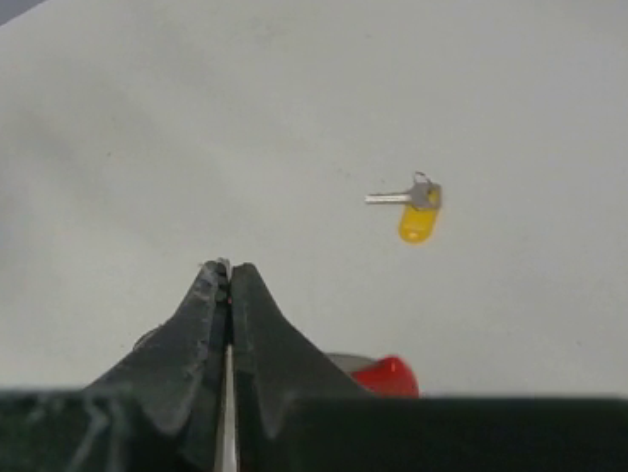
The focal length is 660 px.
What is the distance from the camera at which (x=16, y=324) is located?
1.516 ft

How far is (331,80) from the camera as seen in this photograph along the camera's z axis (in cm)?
57.5

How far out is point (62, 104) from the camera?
1.988 feet

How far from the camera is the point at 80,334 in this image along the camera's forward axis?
0.451 metres

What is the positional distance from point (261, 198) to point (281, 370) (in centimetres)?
42.2

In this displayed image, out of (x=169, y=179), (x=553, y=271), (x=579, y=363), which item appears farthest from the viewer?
(x=169, y=179)

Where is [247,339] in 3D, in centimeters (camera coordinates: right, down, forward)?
(-1.0, 1.5, 9.8)

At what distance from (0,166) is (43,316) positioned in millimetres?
180

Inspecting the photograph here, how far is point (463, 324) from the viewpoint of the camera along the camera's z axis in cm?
42.4

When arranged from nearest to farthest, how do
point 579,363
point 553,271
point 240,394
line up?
point 240,394
point 579,363
point 553,271

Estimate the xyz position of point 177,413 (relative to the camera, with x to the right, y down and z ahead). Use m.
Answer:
(-0.014, 0.018, 0.068)

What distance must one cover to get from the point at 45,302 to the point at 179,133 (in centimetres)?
18.3

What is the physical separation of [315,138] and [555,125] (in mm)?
180

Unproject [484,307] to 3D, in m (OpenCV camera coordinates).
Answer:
(0.104, 0.044, 0.428)

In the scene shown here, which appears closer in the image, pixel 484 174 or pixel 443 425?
pixel 443 425

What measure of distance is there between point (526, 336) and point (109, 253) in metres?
0.294

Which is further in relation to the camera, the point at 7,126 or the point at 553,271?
the point at 7,126

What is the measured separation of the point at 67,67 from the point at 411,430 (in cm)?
68.3

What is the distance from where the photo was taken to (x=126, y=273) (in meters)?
0.478

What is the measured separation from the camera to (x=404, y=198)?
0.484 meters

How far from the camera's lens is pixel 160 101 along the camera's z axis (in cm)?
59.0

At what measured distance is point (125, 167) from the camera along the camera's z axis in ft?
1.782

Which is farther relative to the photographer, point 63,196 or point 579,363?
point 63,196
